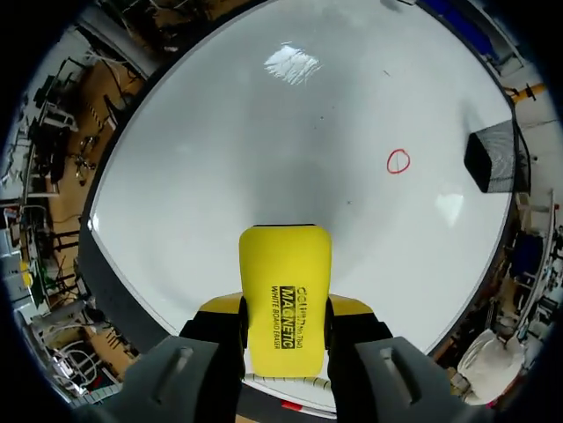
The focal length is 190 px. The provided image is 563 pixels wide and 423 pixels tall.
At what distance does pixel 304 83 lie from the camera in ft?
0.53

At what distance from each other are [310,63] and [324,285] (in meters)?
0.22

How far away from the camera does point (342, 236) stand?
169 millimetres

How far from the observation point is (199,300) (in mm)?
178

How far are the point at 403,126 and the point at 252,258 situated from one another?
0.20m

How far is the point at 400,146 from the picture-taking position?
0.16m

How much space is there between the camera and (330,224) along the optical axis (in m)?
0.17

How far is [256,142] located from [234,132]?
0.03m

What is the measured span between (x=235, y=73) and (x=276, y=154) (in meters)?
0.12

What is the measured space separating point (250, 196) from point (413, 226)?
0.17 m

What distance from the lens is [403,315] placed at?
0.17 m

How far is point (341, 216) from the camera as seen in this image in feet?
0.55

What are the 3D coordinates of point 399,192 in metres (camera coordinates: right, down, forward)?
(0.117, -0.024, 0.164)

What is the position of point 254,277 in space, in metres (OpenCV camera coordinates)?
(-0.015, 0.030, 0.087)

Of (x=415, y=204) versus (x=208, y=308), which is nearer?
(x=208, y=308)

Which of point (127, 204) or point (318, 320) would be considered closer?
point (318, 320)

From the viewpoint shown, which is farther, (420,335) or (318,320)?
(420,335)

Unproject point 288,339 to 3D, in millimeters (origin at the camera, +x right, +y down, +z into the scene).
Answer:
(1, 67, 84)

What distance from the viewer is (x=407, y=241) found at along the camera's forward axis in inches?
6.56

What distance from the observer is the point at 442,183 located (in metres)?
0.16

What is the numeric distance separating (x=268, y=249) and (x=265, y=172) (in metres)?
0.10
